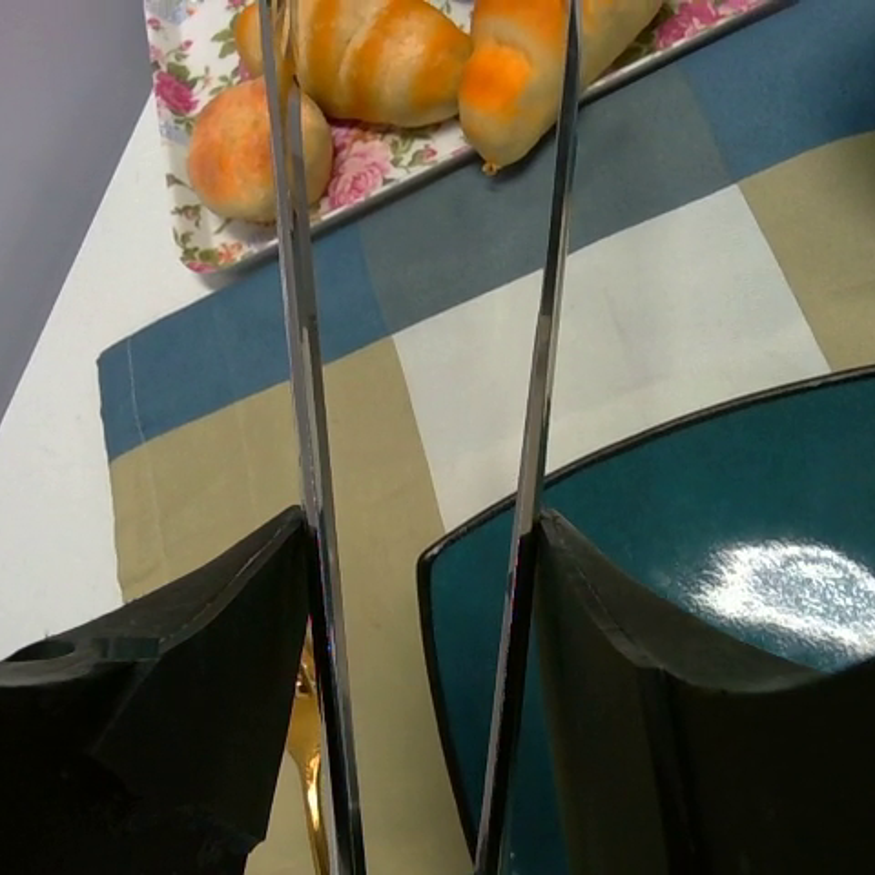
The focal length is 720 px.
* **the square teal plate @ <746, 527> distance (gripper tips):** 109mm.
